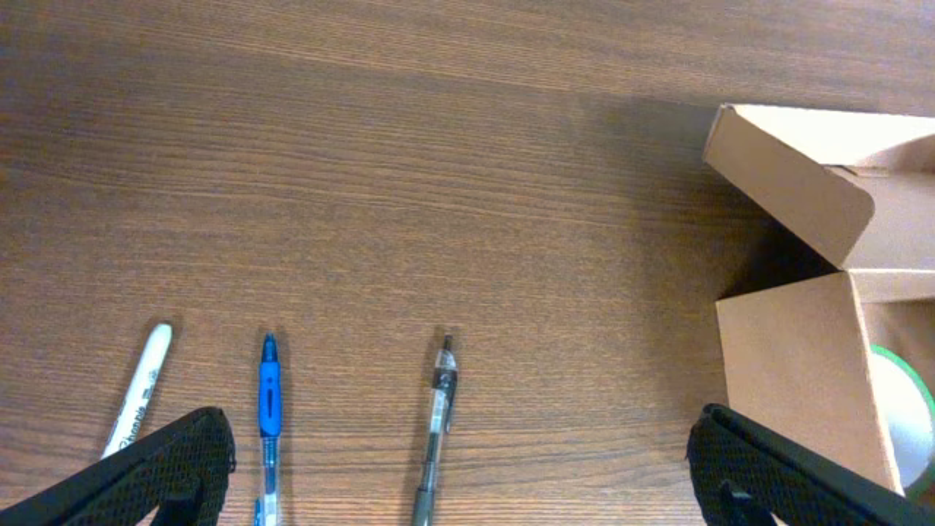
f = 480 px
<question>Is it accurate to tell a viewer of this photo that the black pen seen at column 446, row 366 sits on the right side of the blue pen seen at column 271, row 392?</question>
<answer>Yes.</answer>
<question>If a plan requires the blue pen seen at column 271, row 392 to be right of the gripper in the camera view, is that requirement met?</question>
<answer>No.</answer>
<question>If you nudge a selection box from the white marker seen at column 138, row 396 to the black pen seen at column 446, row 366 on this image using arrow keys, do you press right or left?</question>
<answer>Right.</answer>
